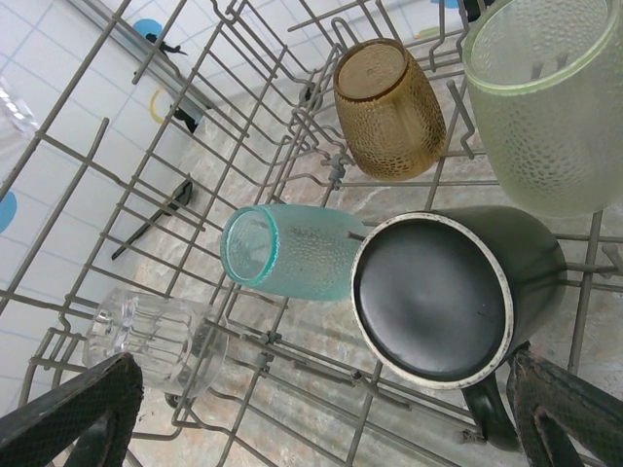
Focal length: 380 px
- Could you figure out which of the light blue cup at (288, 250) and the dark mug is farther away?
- The light blue cup
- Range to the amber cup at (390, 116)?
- About 235 mm
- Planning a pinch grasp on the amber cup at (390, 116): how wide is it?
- About 64 mm
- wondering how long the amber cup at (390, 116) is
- About 97 mm
